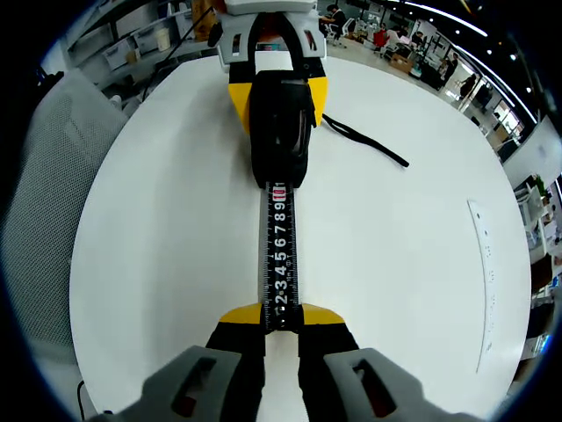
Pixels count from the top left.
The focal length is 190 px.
point <325, 125> depth: 204 millimetres
point <183, 262> depth: 130 millimetres
point <435, 275> z distance from camera: 138 millimetres
farthest of point <399, 206> and point <352, 259>: Point <399, 206>
distance between point <320, 101> and point <325, 125>: 70 millimetres
